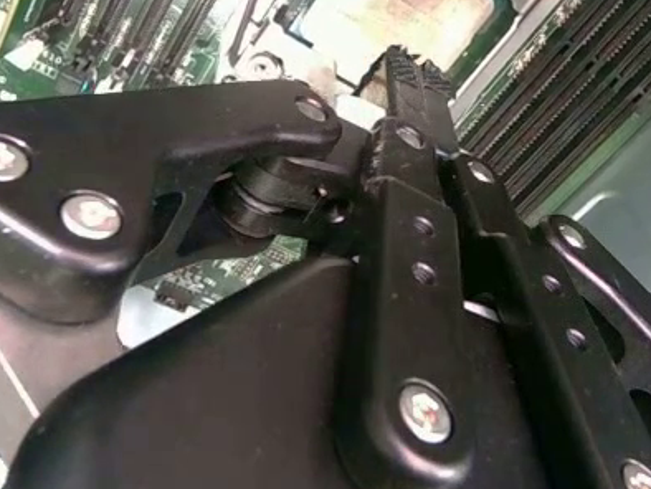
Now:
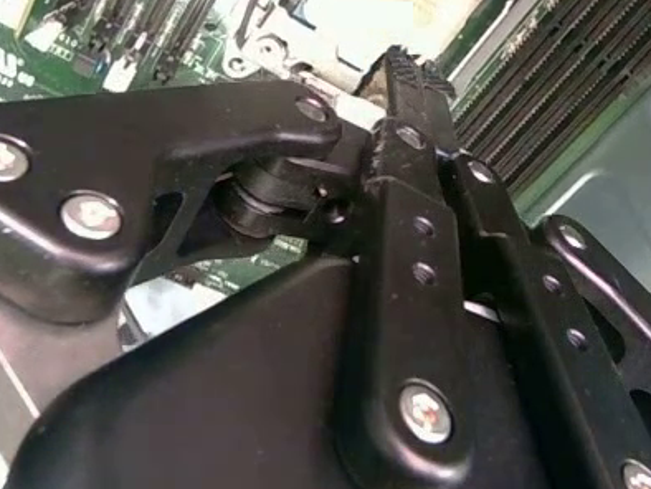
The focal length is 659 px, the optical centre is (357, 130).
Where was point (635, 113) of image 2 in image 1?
[648, 131]
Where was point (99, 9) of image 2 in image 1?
[85, 24]
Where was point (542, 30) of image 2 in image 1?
[552, 47]
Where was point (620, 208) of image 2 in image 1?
[633, 234]
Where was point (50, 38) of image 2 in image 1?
[32, 56]
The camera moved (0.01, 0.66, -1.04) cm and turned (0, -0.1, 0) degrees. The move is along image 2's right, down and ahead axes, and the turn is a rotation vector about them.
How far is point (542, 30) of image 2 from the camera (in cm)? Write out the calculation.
Same point in image 1: (552, 47)
Lens distortion: small
With the camera's turn undone = (552, 47) rotated by (0, 0.1, 0) degrees = (553, 47)
Disparity in y = 47 − 30 = 17 px
Pixels from centre = 47 − 130 = -83 px
Depth = (focal length × move down − pixels from centre × move ahead) ÷ disparity = (659 × 0.66 − (-83) × (-1.04)) ÷ 17 = (434.94 − 86.32) ÷ 17 = 348.62 ÷ 17 = 20.5 cm
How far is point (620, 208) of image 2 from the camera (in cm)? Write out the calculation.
Same point in image 1: (633, 234)
Lens distortion: small
With the camera's turn undone = (633, 234) rotated by (0, 0.1, 0) degrees = (634, 234)
Disparity in y = 234 − 208 = 26 px
Pixels from centre = 234 − 130 = 104 px
Depth = (focal length × move down − pixels from centre × move ahead) ÷ disparity = (659 × 0.66 − 104 × (-1.04)) ÷ 26 = (434.94 − (-108.16)) ÷ 26 = 543.1 ÷ 26 = 20.9 cm
